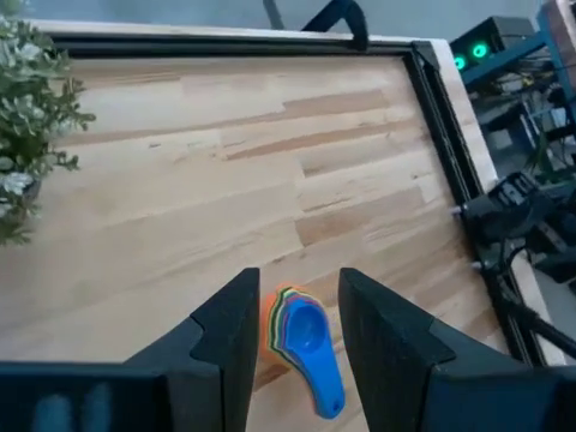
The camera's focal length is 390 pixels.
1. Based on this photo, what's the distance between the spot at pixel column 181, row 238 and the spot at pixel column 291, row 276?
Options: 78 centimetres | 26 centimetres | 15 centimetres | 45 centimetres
15 centimetres
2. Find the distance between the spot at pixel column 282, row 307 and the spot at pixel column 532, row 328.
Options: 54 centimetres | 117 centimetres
54 centimetres
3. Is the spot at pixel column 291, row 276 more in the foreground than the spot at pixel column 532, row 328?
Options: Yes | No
Yes
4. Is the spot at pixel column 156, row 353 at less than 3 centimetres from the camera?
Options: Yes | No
No
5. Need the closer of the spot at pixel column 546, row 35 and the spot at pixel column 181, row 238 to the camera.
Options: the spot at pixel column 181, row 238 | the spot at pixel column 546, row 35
the spot at pixel column 181, row 238
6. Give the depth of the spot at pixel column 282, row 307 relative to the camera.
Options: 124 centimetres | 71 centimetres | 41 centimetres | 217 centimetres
41 centimetres
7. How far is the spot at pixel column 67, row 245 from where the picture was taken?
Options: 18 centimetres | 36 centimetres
36 centimetres
